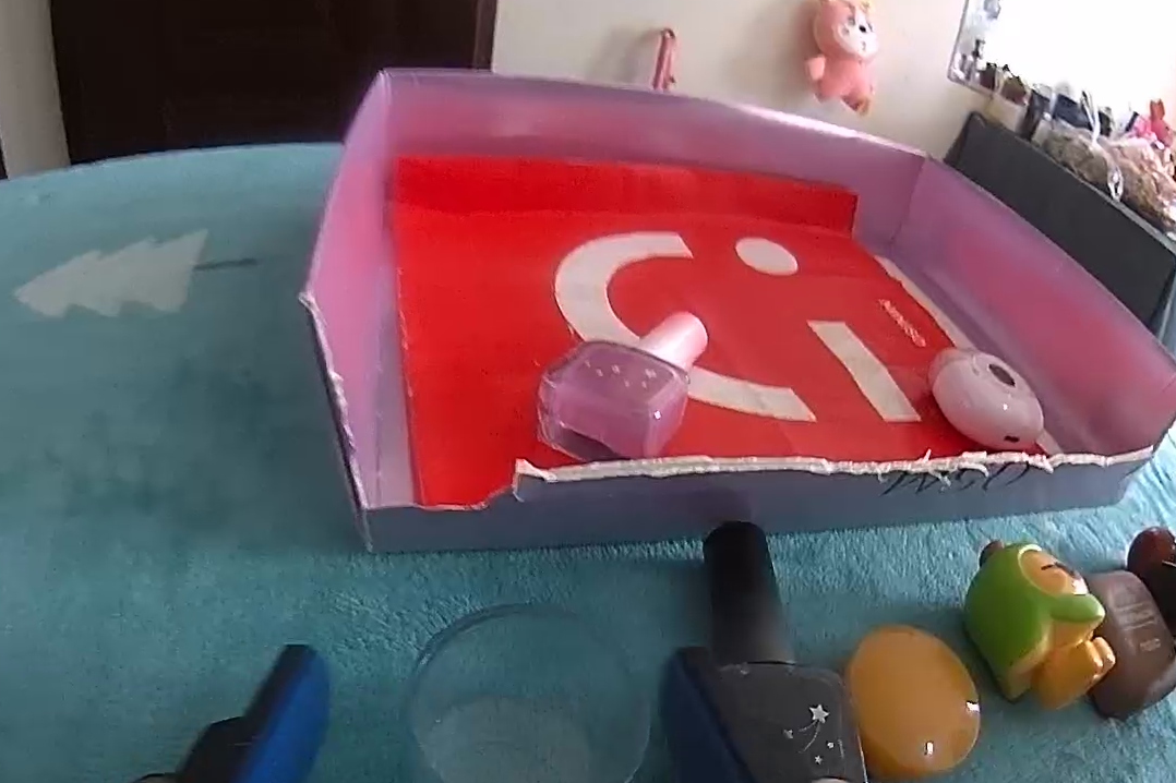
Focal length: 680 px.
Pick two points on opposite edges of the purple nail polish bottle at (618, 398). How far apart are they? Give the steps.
Physical size ~ 4.4 cm
Opposite edges: (539, 424), (689, 377)
Apparent size = sqrt((689 - 539)**2 + (424 - 377)**2) = 157 px
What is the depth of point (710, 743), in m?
0.087
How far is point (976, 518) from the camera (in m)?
0.185
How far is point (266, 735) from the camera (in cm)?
8.6
